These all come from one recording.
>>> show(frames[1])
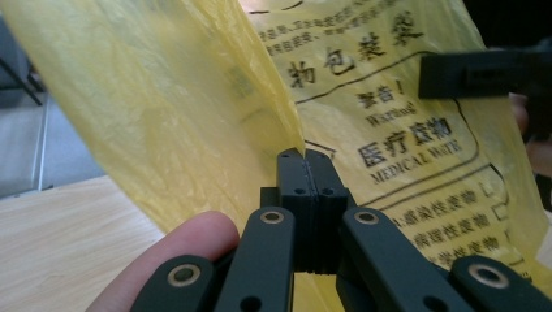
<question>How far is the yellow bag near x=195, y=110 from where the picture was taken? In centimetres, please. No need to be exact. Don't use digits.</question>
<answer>Fourteen centimetres.</answer>
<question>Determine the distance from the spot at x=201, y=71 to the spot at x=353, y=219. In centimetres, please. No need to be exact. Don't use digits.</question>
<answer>Eleven centimetres.</answer>
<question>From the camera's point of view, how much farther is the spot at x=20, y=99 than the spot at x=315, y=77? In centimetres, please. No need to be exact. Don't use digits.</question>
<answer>Two hundred fifty-nine centimetres.</answer>
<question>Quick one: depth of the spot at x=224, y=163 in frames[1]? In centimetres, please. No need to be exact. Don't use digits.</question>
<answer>Thirteen centimetres.</answer>
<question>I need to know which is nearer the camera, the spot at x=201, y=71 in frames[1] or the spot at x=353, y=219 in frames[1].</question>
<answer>The spot at x=353, y=219 in frames[1].</answer>
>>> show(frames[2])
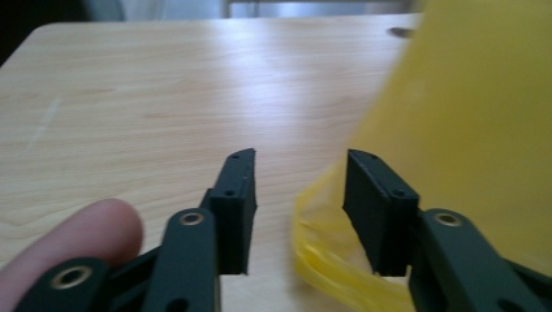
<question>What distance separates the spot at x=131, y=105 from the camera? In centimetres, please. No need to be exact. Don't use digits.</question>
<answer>Twenty-eight centimetres.</answer>
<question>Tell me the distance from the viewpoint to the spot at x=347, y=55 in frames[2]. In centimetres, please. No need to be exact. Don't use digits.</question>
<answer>Thirty-nine centimetres.</answer>
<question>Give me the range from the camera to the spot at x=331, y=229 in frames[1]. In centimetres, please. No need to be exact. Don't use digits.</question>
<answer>Eight centimetres.</answer>
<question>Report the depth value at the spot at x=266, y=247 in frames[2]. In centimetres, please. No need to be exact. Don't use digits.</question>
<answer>Nineteen centimetres.</answer>
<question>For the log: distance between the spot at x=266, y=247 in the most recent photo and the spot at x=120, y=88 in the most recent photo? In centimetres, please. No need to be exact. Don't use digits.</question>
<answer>Twenty-four centimetres.</answer>
